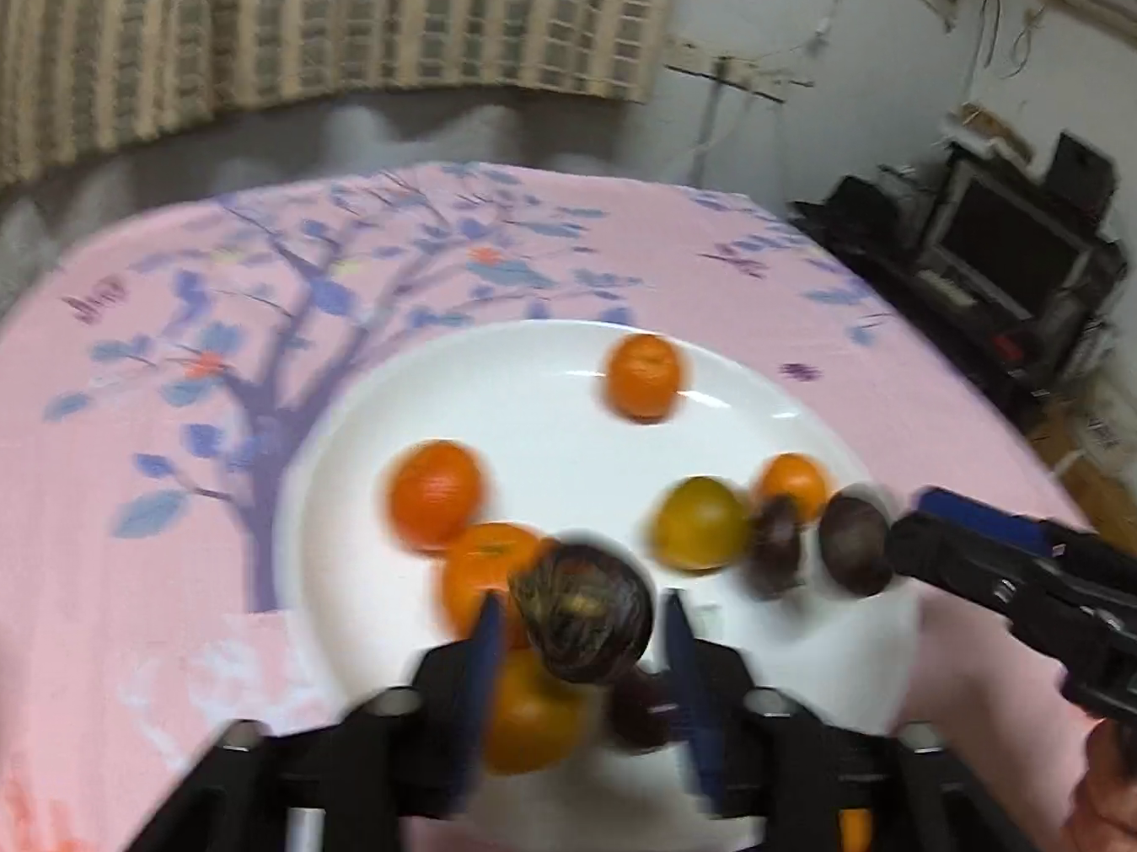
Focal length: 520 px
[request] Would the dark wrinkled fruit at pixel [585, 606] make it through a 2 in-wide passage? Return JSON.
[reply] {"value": true}
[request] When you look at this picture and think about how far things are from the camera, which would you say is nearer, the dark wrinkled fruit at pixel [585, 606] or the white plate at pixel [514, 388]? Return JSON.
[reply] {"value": "dark wrinkled fruit"}
